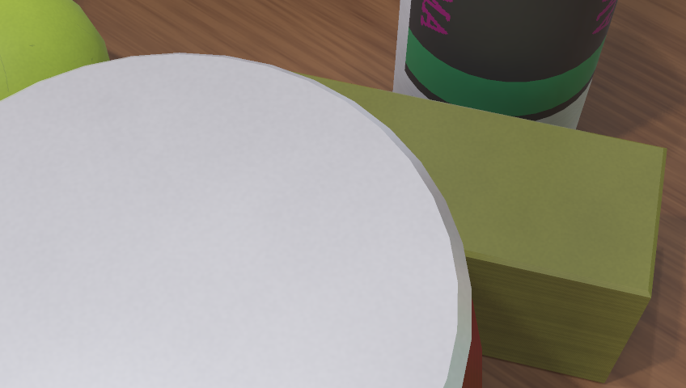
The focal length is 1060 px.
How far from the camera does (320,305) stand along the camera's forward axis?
13.3 cm

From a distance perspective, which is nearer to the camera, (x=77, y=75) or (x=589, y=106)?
(x=77, y=75)

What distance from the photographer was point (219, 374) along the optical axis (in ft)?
0.420

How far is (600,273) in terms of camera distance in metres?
0.226

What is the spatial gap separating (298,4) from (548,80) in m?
0.103

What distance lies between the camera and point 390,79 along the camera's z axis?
315 mm

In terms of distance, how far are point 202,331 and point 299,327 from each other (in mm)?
12

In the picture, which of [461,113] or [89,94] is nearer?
[89,94]

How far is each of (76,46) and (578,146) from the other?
122 mm

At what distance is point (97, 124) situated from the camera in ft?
0.487

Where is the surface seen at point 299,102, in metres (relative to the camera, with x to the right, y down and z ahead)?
(-0.006, -0.013, 0.151)

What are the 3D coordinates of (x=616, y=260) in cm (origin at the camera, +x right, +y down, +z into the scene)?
(5.9, 1.4, 22.7)

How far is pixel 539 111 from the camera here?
266 mm

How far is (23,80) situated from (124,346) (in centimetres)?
13.5

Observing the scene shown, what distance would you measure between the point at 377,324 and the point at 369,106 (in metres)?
0.123

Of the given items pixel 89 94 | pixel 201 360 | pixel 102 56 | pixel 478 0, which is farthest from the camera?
pixel 102 56

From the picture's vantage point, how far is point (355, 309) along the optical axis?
0.133 m

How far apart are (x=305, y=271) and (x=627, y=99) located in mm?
200

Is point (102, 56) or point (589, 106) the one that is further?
point (589, 106)

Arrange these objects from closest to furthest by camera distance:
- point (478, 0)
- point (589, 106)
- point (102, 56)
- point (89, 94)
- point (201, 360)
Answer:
point (201, 360) < point (89, 94) < point (478, 0) < point (102, 56) < point (589, 106)

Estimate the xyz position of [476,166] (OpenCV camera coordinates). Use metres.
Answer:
(0.030, -0.006, 0.240)

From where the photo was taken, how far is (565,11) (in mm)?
236

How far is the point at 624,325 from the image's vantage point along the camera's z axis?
0.236 meters
